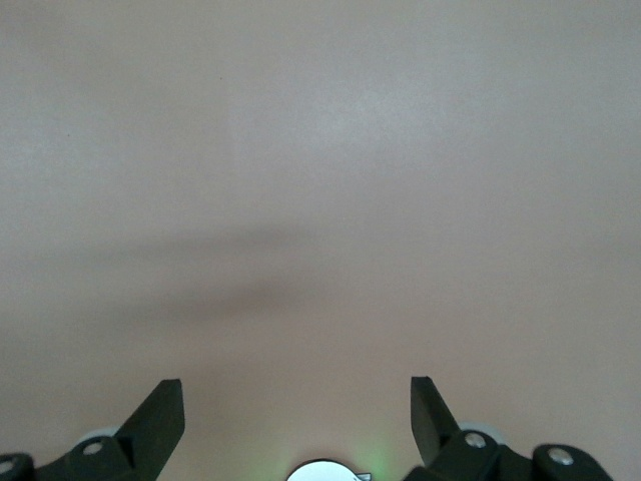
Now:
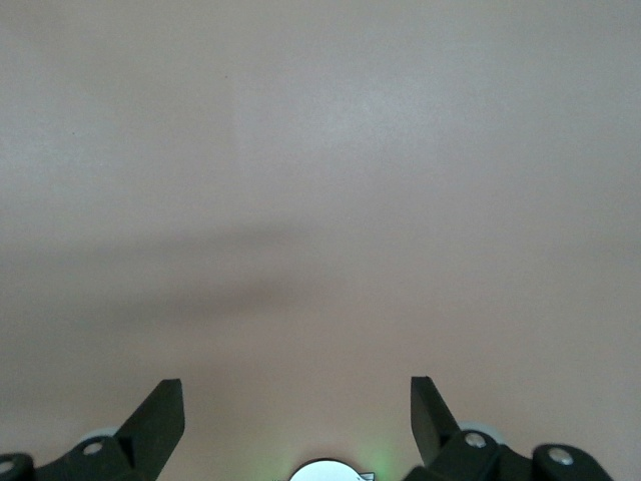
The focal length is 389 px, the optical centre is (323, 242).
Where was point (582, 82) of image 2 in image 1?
[575, 83]
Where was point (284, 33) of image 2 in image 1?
[279, 34]
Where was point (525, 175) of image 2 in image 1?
[519, 175]
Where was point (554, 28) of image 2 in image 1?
[547, 29]
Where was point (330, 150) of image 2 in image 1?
[324, 151]
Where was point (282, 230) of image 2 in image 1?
[278, 231]
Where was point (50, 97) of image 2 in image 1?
[45, 99]
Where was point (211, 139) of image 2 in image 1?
[206, 140]
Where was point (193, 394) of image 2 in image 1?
[189, 395]
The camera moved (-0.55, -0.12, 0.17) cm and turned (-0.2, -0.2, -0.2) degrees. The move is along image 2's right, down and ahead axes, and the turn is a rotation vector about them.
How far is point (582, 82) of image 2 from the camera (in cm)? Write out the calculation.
In image 1: (575, 83)
Lens distortion: small
Corrected for the turn = (575, 83) rotated by (0.2, 0.2, 0.2) degrees = (578, 82)
Shift in x = 578 - 582 = -4 px, too small to triangulate
Depth by eye ≈ 58.6 cm
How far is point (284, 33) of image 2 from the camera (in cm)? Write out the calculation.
In image 1: (279, 34)
Lens distortion: small
Corrected for the turn = (279, 34) rotated by (0.2, 0.2, 0.2) degrees = (281, 32)
Shift in x = 281 - 284 = -3 px, too small to triangulate
Depth by eye ≈ 56.1 cm
